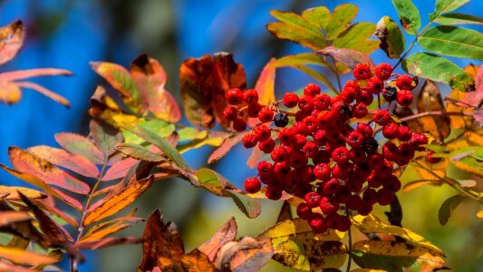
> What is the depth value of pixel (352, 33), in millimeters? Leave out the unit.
559
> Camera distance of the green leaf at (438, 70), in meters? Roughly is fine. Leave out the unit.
0.51
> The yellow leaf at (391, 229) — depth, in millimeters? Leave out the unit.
497
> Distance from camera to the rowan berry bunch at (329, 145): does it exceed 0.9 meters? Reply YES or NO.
NO
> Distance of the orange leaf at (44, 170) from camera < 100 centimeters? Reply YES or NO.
YES
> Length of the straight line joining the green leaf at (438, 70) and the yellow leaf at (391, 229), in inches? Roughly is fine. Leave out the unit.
4
